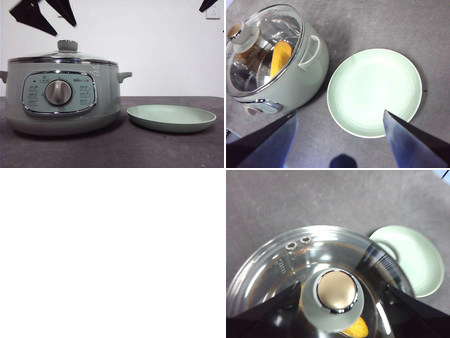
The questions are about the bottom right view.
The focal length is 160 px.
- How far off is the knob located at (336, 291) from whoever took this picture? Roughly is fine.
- 16 centimetres.
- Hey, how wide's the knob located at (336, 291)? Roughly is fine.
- 4 centimetres.
